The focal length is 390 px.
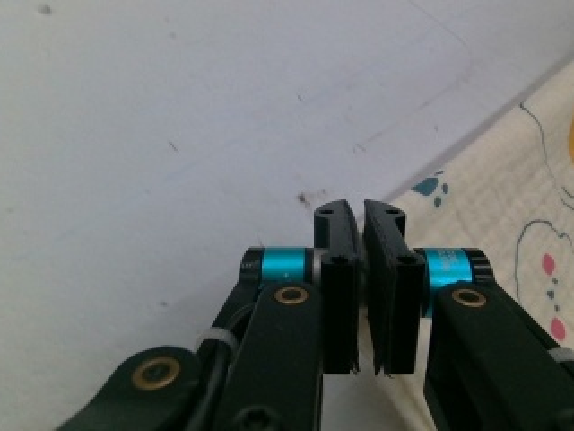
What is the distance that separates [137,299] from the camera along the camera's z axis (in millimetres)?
130

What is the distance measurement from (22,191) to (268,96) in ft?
0.350

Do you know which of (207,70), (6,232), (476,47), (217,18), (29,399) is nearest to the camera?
(29,399)

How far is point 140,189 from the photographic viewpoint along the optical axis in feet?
0.497

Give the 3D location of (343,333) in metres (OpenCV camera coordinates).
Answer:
(0.012, 0.024, 0.079)

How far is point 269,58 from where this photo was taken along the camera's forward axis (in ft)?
0.663

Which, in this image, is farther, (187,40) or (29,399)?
(187,40)

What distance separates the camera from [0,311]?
12.3 centimetres

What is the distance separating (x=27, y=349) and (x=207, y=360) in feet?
0.283

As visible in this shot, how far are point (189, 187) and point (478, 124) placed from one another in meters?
0.153

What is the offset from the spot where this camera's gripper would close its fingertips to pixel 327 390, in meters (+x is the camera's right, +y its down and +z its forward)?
(-0.006, 0.048, 0.011)

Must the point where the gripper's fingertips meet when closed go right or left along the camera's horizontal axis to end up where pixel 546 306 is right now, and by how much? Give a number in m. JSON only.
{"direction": "right", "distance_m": 0.087}

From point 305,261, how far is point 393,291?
0.066ft

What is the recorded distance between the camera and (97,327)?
0.408ft

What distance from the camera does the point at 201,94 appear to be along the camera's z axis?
0.182m

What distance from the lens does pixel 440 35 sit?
0.790 feet

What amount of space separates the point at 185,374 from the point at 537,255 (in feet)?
0.523

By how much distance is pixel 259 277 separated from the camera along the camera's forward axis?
0.277ft

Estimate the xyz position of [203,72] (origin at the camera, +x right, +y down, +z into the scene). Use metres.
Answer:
(-0.039, -0.068, 0.189)

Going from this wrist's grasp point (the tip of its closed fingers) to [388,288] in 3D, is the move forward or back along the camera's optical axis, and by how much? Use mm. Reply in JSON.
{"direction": "back", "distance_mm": 35}

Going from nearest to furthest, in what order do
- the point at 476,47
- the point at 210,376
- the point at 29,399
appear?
the point at 210,376 → the point at 29,399 → the point at 476,47

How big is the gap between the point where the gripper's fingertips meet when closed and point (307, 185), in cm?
5.6

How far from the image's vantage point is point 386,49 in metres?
0.224

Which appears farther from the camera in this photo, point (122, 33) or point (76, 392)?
point (122, 33)

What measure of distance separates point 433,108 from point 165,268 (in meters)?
0.156

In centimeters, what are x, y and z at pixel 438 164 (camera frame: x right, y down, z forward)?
(7.3, -2.5, 18.2)

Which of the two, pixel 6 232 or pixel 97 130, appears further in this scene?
pixel 97 130
